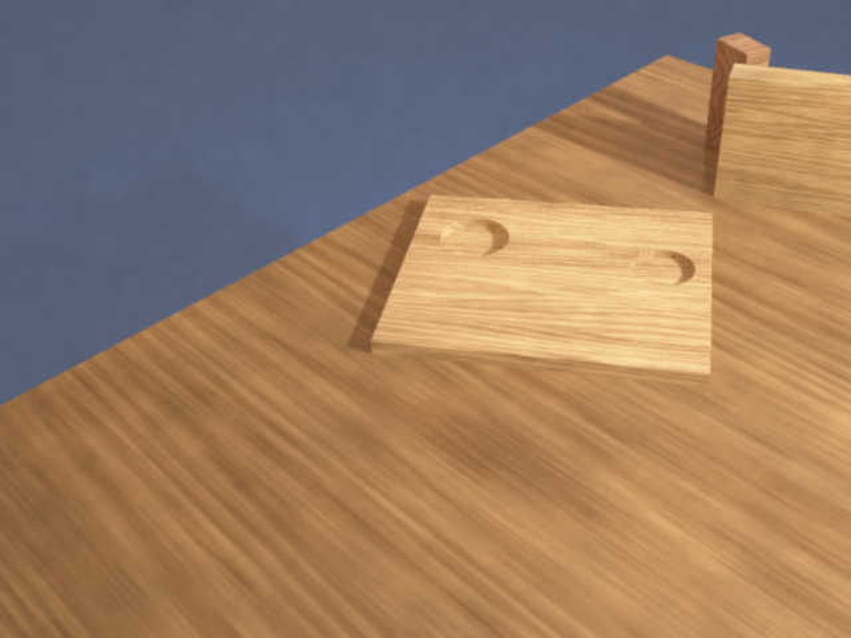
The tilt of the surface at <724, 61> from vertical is 0 deg.
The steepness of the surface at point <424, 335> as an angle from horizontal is 0 deg.
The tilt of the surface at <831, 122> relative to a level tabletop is 90 deg.
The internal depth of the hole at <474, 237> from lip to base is 0.3 inches.
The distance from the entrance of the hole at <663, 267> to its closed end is 0.2 inches.
